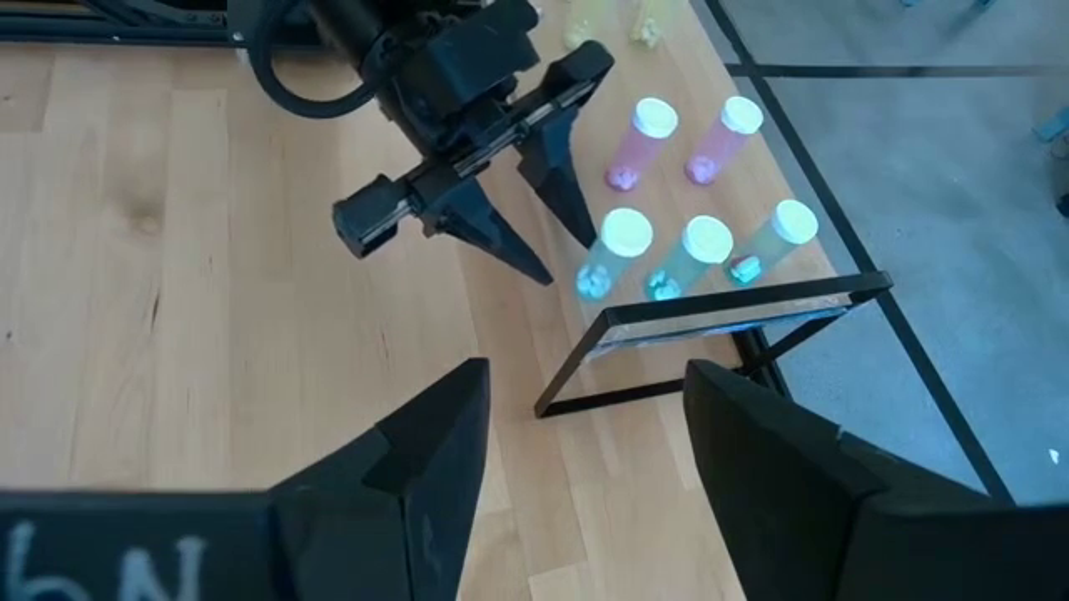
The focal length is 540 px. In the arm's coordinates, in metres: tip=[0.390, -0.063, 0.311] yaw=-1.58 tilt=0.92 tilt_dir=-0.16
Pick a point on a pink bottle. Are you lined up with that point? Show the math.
Pink bottle: at (655, 119)
Going straight down, the gripper lands at: (457, 555)
Error right in the image: about 0.085 m
Error up in the image: about 0.219 m
Image right, in the arm's axes = (cos(yaw), sin(yaw)) = (cos(-1.58), sin(-1.58)) = (-0.009, -1.000)
Image up, in the arm's axes = (-sin(yaw), cos(yaw)) = (1.000, -0.009)
Move = error right * image right + error up * image up = 0.085 * (-0.009, -1.000) + 0.219 * (1.000, -0.009) = (0.218, -0.087) m
New position = tip + move = (0.390, -0.063) + (0.218, -0.087) = (0.608, -0.150) m
Distance to move = sqrt(0.218^2 + (-0.087)^2) = 0.235 m
Lined up (within 0.02 m)? 0.235 >= 0.02, so no
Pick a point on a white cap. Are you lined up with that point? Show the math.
White cap: at (625, 226)
Going straight down, the gripper lands at: (457, 555)
Error right in the image: about 0.060 m
Error up in the image: about 0.138 m
Image right, in the arm's axes = (cos(yaw), sin(yaw)) = (cos(-1.58), sin(-1.58)) = (-0.009, -1.000)
Image up, in the arm's axes = (-sin(yaw), cos(yaw)) = (1.000, -0.009)
Move = error right * image right + error up * image up = 0.060 * (-0.009, -1.000) + 0.138 * (1.000, -0.009) = (0.137, -0.061) m
New position = tip + move = (0.390, -0.063) + (0.137, -0.061) = (0.527, -0.124) m
Distance to move = sqrt(0.137^2 + (-0.061)^2) = 0.150 m
Lined up (within 0.02 m)? 0.150 >= 0.02, so no
